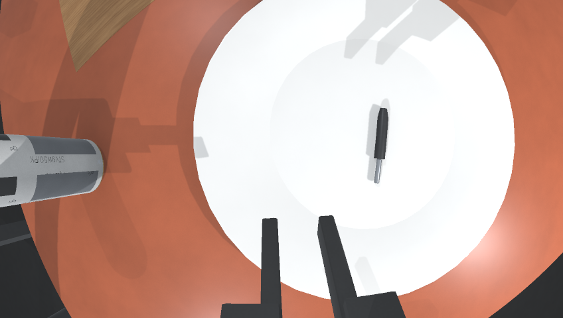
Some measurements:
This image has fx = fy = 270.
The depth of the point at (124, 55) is 8.7 inches.
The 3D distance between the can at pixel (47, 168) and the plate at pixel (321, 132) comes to 8.3 inches.
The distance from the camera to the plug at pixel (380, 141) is 7.4 inches.
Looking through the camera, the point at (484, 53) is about 6.7 inches away.
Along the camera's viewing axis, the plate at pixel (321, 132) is 7.9 inches out.
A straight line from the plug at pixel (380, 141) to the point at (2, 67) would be 20.8 inches long.
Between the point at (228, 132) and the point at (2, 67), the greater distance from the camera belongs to the point at (2, 67).
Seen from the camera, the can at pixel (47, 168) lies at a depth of 6.0 inches.
